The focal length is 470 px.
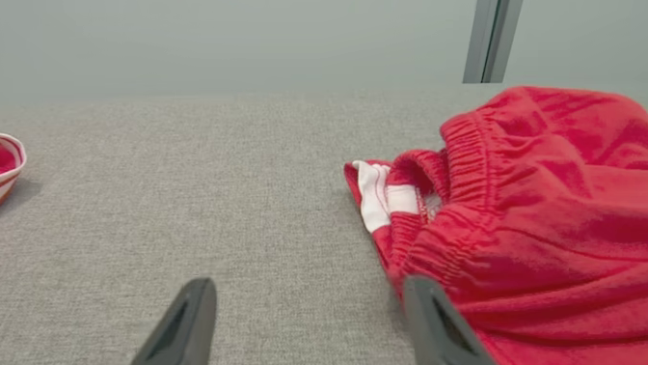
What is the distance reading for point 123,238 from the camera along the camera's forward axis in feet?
0.76

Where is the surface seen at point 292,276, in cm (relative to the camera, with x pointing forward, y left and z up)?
(20.5, 1.4, -4.2)

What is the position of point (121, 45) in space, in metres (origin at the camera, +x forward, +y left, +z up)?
(0.660, 0.269, 0.180)

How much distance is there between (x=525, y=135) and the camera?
0.22m

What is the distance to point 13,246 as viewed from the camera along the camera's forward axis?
0.746ft

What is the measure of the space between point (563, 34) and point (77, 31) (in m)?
0.67

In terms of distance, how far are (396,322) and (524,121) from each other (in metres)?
0.11

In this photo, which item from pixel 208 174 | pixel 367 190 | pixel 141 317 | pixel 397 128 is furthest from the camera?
pixel 397 128

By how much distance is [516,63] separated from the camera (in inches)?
28.92

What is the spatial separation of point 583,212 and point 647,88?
1.110ft

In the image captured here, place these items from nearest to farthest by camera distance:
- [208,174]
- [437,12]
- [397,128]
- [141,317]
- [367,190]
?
[141,317], [367,190], [208,174], [397,128], [437,12]

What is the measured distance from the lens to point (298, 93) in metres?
0.40

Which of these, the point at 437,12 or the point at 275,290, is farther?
the point at 437,12

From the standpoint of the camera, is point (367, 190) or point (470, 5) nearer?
point (367, 190)

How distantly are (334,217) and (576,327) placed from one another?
0.399 feet

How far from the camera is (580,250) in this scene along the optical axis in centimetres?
15.2

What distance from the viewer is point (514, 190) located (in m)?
0.17

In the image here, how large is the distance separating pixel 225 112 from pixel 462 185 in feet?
0.76

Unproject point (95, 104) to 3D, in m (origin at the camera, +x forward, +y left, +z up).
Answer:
(0.392, 0.184, 0.062)

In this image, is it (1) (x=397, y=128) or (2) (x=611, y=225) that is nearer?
(2) (x=611, y=225)

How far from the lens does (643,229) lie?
15.4 cm

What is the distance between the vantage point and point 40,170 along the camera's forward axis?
0.29 metres

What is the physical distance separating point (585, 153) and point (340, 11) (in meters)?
0.49
